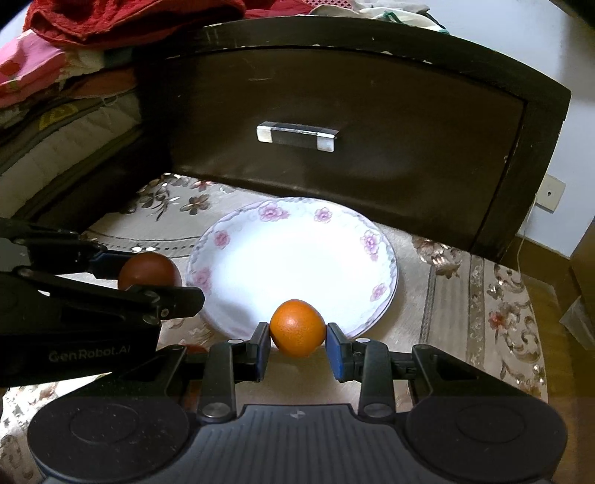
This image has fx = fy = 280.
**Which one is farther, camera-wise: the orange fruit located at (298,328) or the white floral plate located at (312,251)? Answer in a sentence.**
When the orange fruit located at (298,328) and the white floral plate located at (312,251) are compared by camera distance, the farther is the white floral plate.

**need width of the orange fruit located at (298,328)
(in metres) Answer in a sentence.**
The breadth of the orange fruit located at (298,328) is about 0.027 metres.

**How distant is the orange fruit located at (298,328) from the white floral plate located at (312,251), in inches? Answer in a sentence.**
The direct distance between the white floral plate located at (312,251) and the orange fruit located at (298,328) works out to 5.9 inches.

